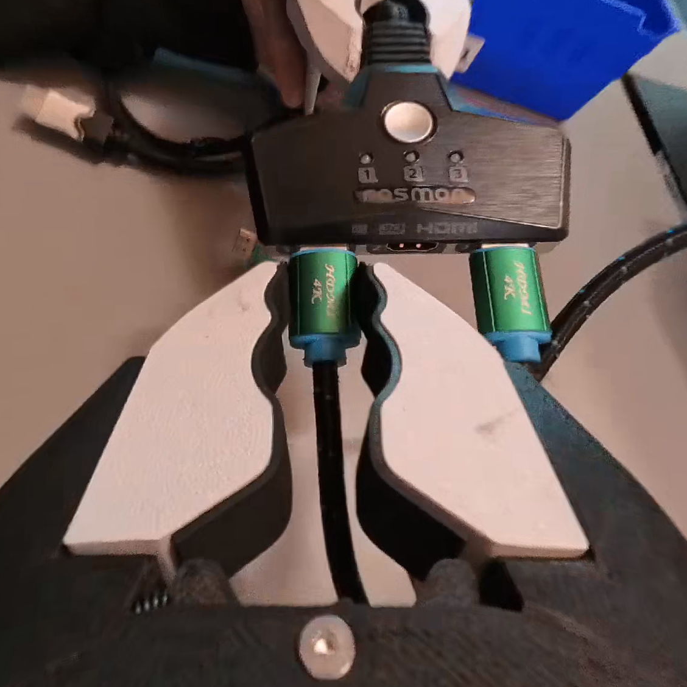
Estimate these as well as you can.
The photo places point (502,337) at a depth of 5 in.
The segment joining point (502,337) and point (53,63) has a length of 12 in.
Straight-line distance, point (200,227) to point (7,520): 9 in.
